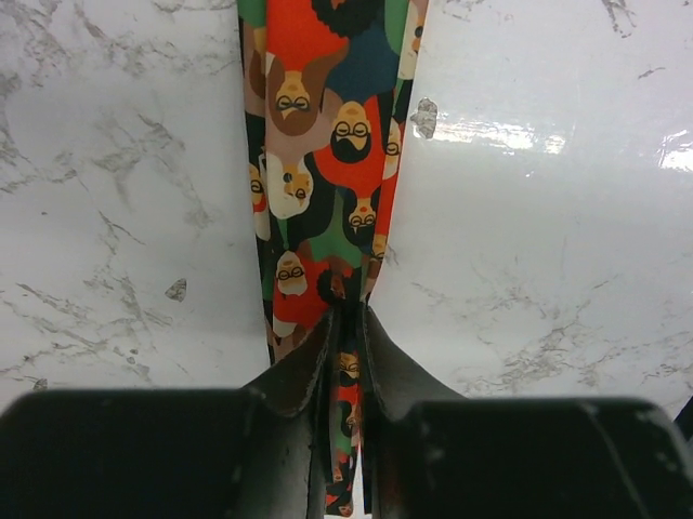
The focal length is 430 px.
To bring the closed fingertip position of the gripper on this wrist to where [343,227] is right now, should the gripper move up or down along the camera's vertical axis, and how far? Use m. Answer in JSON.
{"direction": "up", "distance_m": 0.029}

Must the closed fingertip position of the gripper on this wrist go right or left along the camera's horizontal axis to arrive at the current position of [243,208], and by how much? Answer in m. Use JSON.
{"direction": "left", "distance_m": 0.034}

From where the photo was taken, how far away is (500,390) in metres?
0.181

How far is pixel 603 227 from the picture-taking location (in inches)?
5.58

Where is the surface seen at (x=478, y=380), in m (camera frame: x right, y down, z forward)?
(0.053, 0.050, 0.178)

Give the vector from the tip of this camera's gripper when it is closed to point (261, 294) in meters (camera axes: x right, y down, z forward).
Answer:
(-0.032, -0.006, 0.006)

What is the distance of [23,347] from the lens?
168 millimetres

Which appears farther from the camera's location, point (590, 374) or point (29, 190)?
point (590, 374)

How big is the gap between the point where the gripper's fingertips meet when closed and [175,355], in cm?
7.5

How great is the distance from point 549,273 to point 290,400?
114 millimetres

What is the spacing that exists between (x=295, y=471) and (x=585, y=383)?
0.161 meters

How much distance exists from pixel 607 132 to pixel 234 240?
0.122m

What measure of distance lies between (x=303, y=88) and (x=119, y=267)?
0.304ft

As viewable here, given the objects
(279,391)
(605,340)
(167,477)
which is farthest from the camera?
(605,340)

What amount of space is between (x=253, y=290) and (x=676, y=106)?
0.474 ft

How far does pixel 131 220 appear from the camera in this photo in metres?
0.140

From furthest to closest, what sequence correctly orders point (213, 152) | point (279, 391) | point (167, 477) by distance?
point (213, 152) > point (279, 391) > point (167, 477)

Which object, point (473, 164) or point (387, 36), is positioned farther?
point (473, 164)

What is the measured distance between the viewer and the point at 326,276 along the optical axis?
140 mm

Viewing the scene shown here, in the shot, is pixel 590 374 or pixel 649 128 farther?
pixel 590 374

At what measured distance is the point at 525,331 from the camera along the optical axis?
16.5 centimetres

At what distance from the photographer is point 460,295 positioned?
0.156m

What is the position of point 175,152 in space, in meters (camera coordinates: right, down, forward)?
(-0.054, -0.033, 0.128)

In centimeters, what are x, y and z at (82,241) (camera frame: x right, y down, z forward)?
(-9.2, -0.7, 14.4)

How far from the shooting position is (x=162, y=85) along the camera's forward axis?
0.389 ft

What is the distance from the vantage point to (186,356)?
171 mm
